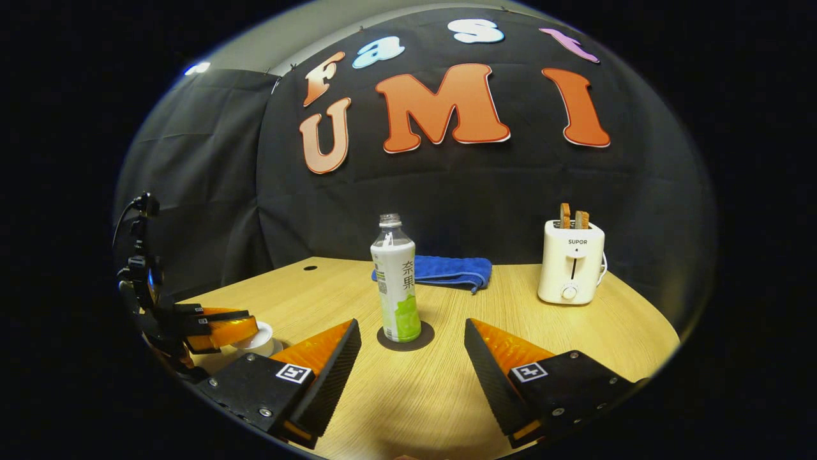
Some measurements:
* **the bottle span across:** 47 millimeters
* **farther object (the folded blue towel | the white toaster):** the folded blue towel
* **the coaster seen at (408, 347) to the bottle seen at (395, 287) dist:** 110 millimeters
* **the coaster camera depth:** 252 millimeters
